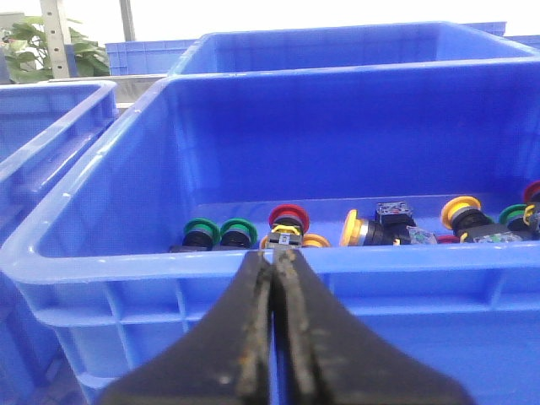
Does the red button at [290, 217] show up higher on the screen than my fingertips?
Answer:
Yes.
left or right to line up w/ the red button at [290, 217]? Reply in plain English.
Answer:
It's right for the red button at [290, 217].
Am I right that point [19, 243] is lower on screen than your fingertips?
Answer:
No.
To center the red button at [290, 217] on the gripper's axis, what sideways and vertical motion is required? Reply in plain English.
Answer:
Move 2.2 centimeters right and 8.4 centimeters down.
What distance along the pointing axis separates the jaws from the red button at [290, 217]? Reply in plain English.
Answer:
About 23.9 centimeters along the axis.
